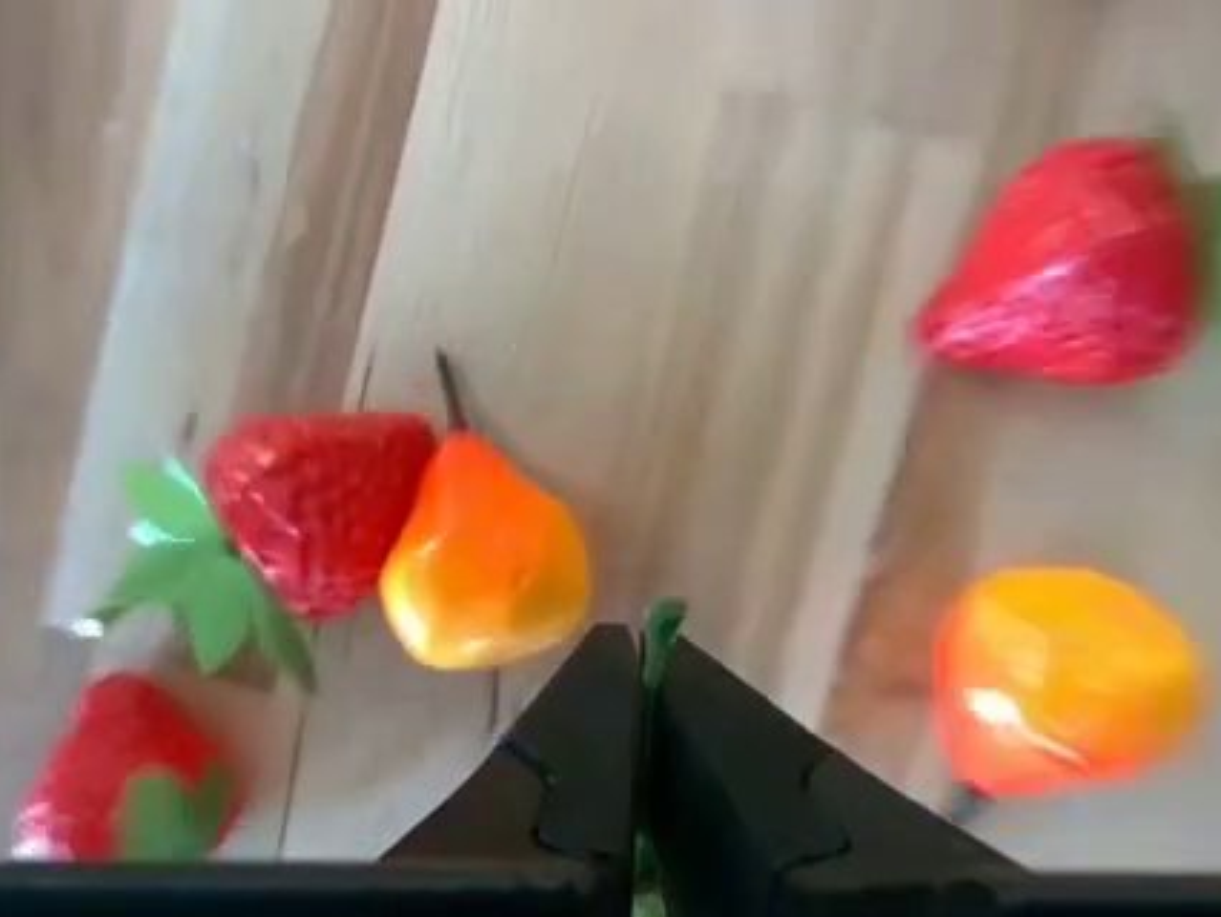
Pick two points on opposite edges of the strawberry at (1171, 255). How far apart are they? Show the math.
Real size: about 2.6 cm
Opposite edges: (1168, 368), (1175, 145)
Size in pixels = sqrt((1175 - 1168)^2 + (368 - 145)^2) = 223 px
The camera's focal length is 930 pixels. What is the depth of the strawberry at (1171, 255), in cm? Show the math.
Distance from the camera = focal length * real size / size in pixels = 930 * 2.6 / 223 = 10.8 cm
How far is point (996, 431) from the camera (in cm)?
14.0
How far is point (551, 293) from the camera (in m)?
0.148
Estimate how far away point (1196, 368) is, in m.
0.136
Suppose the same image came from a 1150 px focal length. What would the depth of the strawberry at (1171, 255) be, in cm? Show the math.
Distance from the camera = focal length * real size / size in pixels = 1150 * 2.6 / 223 = 13.4 cm
